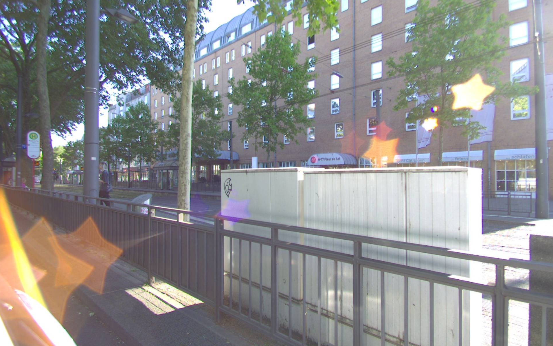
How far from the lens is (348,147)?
103 feet

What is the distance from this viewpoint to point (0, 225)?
923cm

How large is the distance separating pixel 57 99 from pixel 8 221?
15.8 m

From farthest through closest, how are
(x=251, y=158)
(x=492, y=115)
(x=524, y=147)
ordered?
(x=251, y=158)
(x=524, y=147)
(x=492, y=115)

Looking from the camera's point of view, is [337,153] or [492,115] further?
[337,153]

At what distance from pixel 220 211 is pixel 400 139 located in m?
20.8

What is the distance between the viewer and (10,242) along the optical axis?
6.76 metres

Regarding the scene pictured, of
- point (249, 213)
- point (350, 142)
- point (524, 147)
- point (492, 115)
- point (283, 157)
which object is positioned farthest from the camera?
point (283, 157)

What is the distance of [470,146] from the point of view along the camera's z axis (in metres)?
24.1

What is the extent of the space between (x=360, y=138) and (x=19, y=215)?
27703 millimetres

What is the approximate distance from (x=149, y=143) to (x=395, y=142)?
105 ft

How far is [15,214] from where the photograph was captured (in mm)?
10627

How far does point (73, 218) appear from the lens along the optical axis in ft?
20.2

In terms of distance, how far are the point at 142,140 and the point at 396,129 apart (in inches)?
1213

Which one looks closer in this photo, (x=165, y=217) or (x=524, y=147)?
(x=165, y=217)

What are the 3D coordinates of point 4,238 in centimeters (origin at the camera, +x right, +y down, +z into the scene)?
(-674, 158, 705)

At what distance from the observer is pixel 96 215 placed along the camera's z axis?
5020 millimetres

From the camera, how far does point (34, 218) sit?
366 inches

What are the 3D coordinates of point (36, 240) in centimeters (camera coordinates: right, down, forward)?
(-534, 145, 633)

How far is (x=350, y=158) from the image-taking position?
30.3 meters

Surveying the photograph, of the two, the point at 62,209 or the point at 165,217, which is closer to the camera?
the point at 62,209

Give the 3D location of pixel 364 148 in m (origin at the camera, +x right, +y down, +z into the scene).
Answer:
(9.15, -2.50, 30.34)

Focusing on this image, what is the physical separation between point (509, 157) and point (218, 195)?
26507 millimetres
